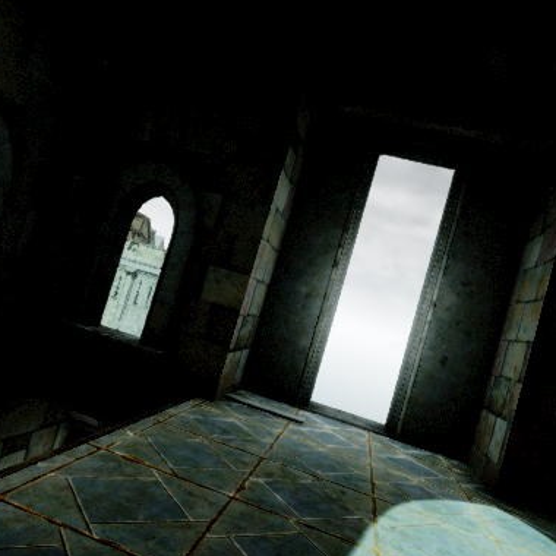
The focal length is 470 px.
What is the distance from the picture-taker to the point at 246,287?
536cm

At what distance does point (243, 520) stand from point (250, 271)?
120 inches

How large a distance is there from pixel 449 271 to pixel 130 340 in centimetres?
415

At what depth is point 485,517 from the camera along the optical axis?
3992 mm

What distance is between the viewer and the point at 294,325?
6.45m

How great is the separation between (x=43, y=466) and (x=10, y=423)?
375 cm

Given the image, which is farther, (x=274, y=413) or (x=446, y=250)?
(x=446, y=250)

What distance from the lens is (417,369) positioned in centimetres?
609

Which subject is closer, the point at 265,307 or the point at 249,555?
the point at 249,555

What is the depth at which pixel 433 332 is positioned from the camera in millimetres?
6124

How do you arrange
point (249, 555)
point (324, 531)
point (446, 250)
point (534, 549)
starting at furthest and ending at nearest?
point (446, 250) > point (534, 549) > point (324, 531) > point (249, 555)

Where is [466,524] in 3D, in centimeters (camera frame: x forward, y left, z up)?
(368, -150, -196)

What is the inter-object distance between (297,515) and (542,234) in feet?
14.3

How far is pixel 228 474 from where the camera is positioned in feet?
10.9

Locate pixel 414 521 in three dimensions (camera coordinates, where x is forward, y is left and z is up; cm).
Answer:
(344, -102, -181)

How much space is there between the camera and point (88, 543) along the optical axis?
2.09 meters

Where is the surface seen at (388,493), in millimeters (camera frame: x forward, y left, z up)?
(3888, -927, -1810)

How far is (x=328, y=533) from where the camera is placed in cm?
285

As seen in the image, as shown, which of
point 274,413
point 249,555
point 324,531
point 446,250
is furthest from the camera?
point 446,250

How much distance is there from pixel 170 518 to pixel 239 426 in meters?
2.14

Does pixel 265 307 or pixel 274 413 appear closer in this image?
pixel 274 413

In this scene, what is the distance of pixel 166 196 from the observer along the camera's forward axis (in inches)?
227

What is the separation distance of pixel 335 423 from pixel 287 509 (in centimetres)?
311
